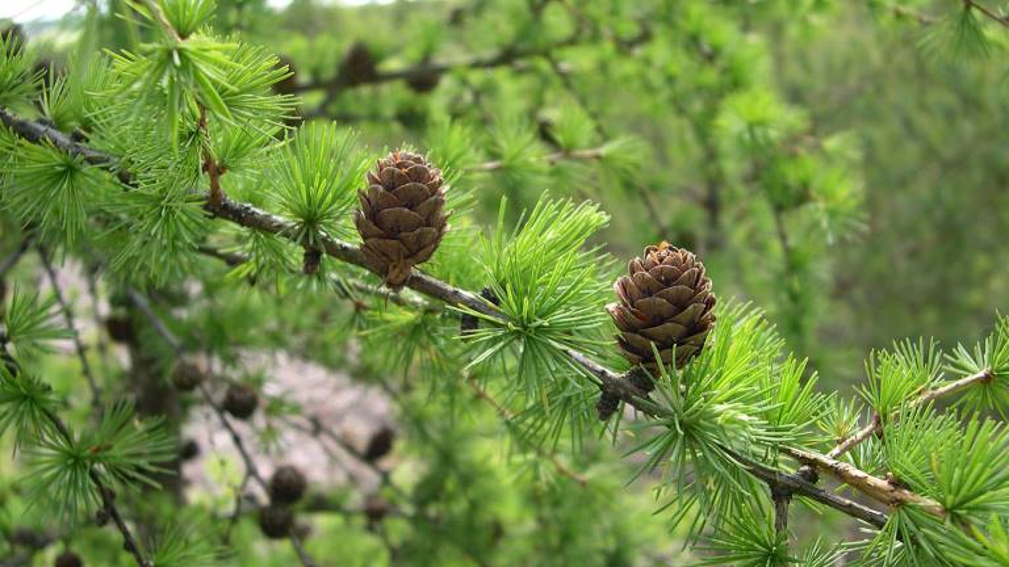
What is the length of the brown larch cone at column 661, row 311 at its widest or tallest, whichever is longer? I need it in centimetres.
4.2

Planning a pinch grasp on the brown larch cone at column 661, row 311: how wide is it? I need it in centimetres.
2.4

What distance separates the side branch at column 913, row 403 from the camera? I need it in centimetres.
24.9

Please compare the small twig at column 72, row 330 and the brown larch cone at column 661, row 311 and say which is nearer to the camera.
brown larch cone

